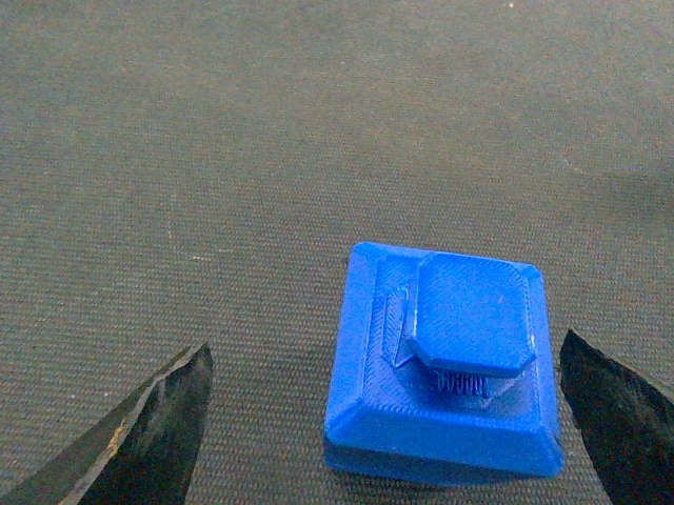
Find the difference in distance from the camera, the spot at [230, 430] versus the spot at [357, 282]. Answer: Approximately 4.9 centimetres.
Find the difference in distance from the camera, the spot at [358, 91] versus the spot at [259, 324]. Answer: Approximately 7.8 centimetres.
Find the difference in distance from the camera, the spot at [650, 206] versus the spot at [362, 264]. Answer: Approximately 10.7 centimetres.
